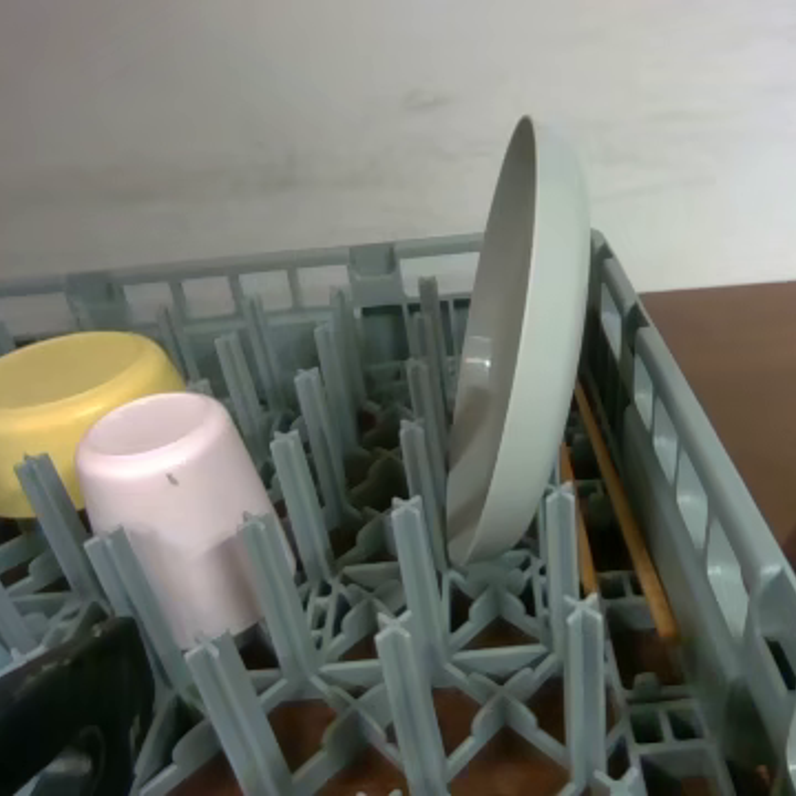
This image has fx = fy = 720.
> teleop check: sideways distance from claw to the yellow bowl at column 25, row 410? (in meters) Just the number. Positive means right.
-0.218
> In gripper-forward terms, how far away is the yellow bowl at column 25, row 410 from the tips? (in meters) Just the number.
0.217
